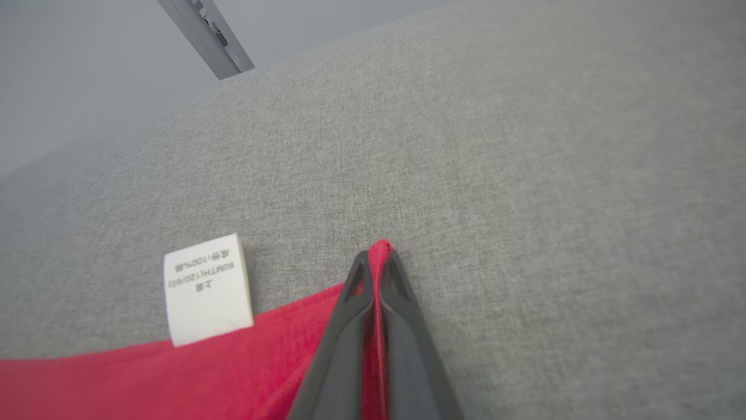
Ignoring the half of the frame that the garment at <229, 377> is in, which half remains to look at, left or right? right
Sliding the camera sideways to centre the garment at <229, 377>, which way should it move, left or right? left
